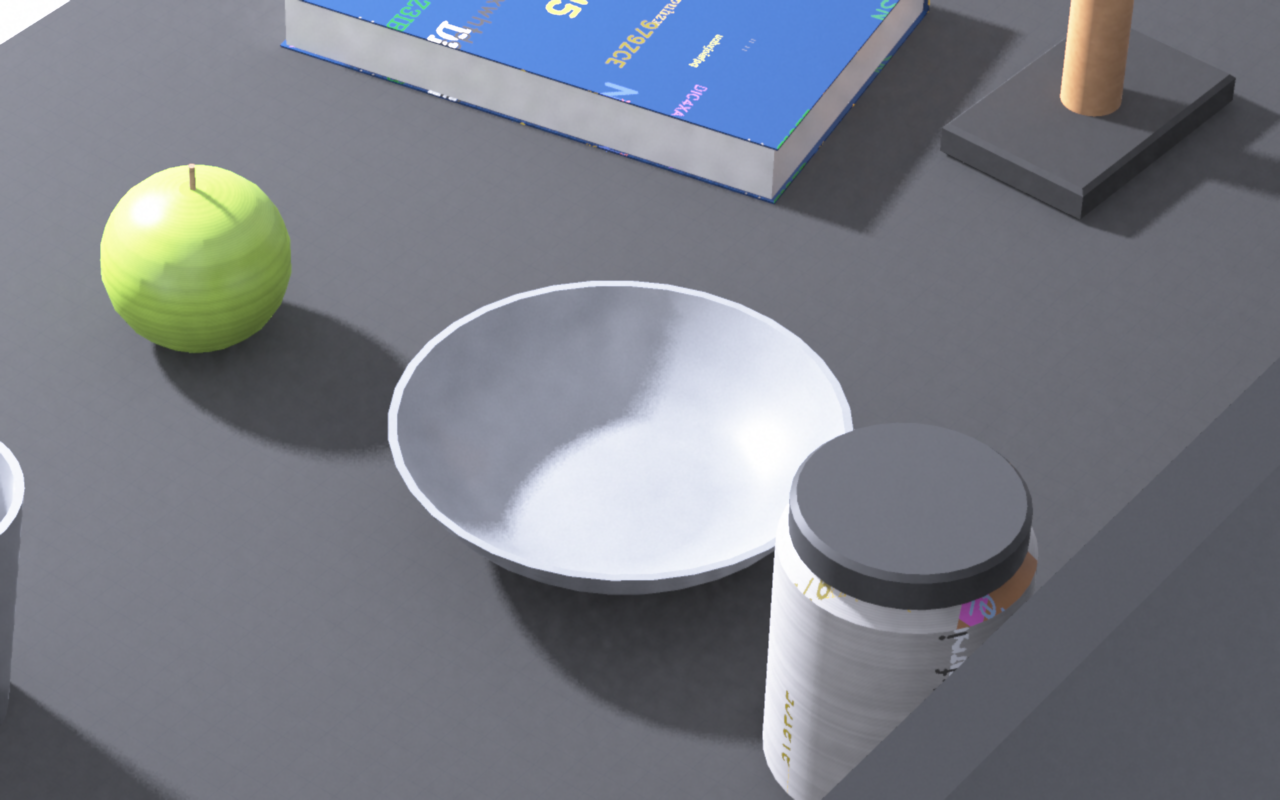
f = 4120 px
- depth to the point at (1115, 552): 0.92 m
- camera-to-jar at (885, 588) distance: 1.27 m
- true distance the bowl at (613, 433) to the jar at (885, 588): 0.24 m
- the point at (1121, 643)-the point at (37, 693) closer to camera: The point at (1121, 643)
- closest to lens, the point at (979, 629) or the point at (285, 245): The point at (979, 629)
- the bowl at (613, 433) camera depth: 1.48 m
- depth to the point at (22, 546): 1.43 m
